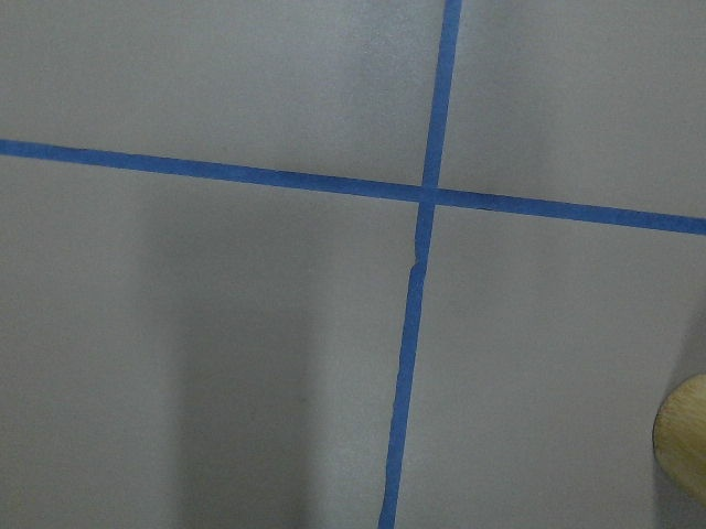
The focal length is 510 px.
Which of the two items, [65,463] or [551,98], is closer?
[551,98]

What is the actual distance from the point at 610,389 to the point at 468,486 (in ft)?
0.355

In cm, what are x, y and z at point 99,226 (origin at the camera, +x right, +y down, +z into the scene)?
(-16.2, -2.3, 32.4)

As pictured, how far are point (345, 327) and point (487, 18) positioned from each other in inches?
8.23

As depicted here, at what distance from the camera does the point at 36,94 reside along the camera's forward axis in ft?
1.053

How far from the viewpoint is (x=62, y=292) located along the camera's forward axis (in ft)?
1.072

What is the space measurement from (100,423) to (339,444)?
155 millimetres

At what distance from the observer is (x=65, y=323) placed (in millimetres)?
328

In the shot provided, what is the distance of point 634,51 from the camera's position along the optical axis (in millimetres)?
308

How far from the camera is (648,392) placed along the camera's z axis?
1.043ft

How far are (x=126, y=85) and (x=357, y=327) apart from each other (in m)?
0.210

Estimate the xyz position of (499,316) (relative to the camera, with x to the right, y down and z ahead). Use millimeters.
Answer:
(90, 34, 318)

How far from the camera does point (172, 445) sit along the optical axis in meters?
0.329

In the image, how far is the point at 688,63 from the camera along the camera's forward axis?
0.307m

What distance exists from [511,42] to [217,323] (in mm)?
252

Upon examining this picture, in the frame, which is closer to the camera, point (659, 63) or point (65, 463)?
point (659, 63)

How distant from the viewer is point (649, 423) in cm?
31.9

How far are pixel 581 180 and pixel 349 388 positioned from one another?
194mm

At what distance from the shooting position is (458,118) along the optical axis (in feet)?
1.028

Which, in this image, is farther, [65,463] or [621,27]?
[65,463]

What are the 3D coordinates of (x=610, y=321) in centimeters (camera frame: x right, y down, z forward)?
(15.9, 3.6, 31.6)
